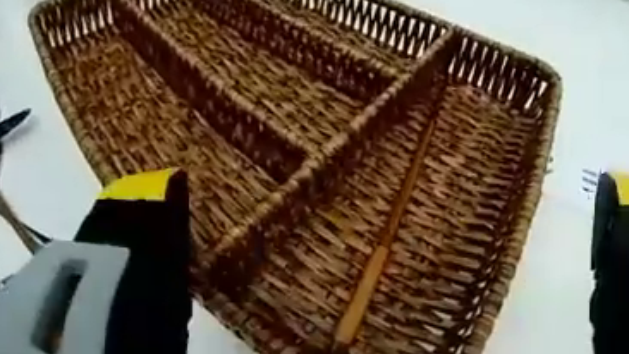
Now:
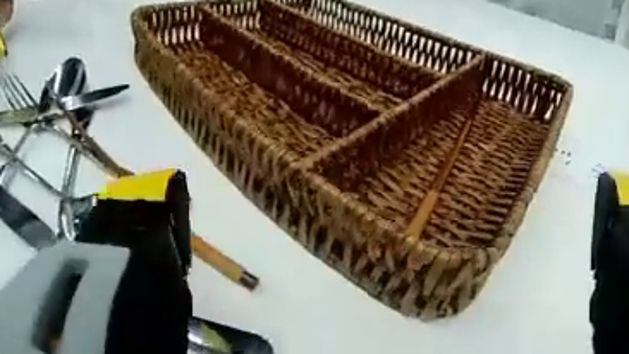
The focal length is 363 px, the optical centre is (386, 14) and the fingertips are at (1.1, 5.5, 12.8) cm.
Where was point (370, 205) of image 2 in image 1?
[301, 271]
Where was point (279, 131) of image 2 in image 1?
[192, 158]
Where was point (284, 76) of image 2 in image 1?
[194, 86]
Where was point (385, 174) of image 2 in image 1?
[320, 220]
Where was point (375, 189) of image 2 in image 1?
[307, 245]
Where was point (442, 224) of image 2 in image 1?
[393, 291]
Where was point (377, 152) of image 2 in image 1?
[307, 201]
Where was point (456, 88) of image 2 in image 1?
[414, 85]
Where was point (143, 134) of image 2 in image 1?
[51, 170]
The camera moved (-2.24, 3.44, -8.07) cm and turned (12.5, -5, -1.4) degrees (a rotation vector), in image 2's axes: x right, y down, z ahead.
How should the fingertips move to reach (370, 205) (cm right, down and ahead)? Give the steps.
Match in image 1: (301, 271)
Lens distortion: too large to triangulate
Depth by eye ≈ 19.2 cm
Right of the camera ≈ -1.0 cm
Down from the camera ≈ 11.2 cm
Offset = (right, down, depth) - fingertips = (-1.0, 11.2, 19.2) - (1.1, 5.5, 12.8) = (-2.1, 5.7, 6.4) cm
Is that point where the fingertips would close? no
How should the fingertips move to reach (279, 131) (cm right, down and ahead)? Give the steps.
Match in image 1: (192, 158)
Lens distortion: too large to triangulate
Depth by eye ≈ 24.5 cm
Right of the camera ≈ -7.8 cm
Down from the camera ≈ 8.5 cm
Offset = (right, down, depth) - fingertips = (-7.8, 8.5, 24.5) - (1.1, 5.5, 12.8) = (-8.9, 3.0, 11.7) cm
Is that point where the fingertips would close? no
